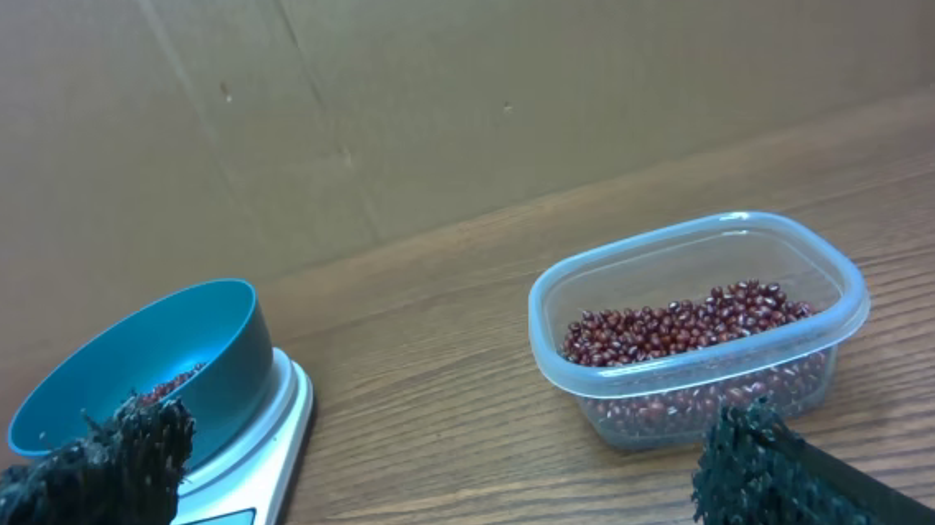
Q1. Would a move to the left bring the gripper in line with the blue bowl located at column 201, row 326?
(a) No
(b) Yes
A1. b

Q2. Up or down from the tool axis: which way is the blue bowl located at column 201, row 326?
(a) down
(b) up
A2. a

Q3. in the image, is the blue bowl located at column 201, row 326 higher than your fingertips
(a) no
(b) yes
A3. b

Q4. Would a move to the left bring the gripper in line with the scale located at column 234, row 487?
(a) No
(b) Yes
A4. b

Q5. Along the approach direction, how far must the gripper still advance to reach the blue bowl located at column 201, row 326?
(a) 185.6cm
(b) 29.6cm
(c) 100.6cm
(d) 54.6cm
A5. b

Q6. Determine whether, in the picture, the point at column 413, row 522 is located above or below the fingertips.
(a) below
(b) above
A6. a

